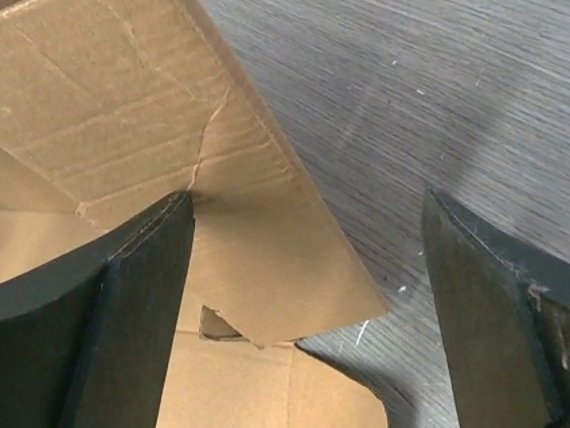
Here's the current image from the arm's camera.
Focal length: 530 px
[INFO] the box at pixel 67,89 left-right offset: left 5.0 cm
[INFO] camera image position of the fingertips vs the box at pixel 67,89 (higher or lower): lower
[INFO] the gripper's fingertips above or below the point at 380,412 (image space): above
